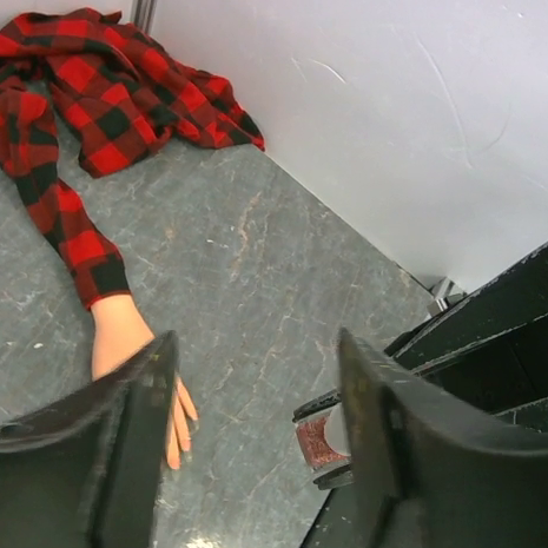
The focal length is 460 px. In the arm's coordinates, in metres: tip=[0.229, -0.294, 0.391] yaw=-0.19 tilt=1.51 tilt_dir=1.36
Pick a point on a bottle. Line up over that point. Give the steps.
Bottle: at (322, 436)
Spot straight below the gripper: (118, 523)
Offset right in the picture: about 0.037 m
Offset up in the picture: about -0.017 m, ignoring height (the point only appears above the landing spot because of the viewpoint)
Picture right, in the arm's axes = (cos(yaw), sin(yaw)) = (cos(-0.19), sin(-0.19)) = (0.982, -0.189)
Picture up, in the arm's axes = (-sin(yaw), cos(yaw)) = (0.189, 0.982)
Move = offset right * picture right + offset up * picture up = 0.037 * (0.982, -0.189) + (-0.017) * (0.189, 0.982) = (0.033, -0.024) m
Target = tip + move = (0.229, -0.294) + (0.033, -0.024) = (0.262, -0.318) m
Distance to move = sqrt(0.033^2 + (-0.024)^2) = 0.041 m
Lined up already (within 0.02 m)? 0.041 >= 0.02, so no
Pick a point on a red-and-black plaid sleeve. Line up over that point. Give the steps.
Red-and-black plaid sleeve: at (68, 230)
Spot straight below the gripper: (118, 523)
Offset right in the picture: about -0.113 m
Offset up in the picture: about 0.286 m
Picture right, in the arm's axes = (cos(yaw), sin(yaw)) = (cos(-0.19), sin(-0.19)) = (0.982, -0.189)
Picture up, in the arm's axes = (-sin(yaw), cos(yaw)) = (0.189, 0.982)
Move = offset right * picture right + offset up * picture up = -0.113 * (0.982, -0.189) + 0.286 * (0.189, 0.982) = (-0.057, 0.302) m
Target = tip + move = (0.229, -0.294) + (-0.057, 0.302) = (0.172, 0.008) m
Distance to move = sqrt((-0.057)^2 + 0.302^2) = 0.307 m
Lined up already (within 0.02 m)? 0.307 >= 0.02, so no
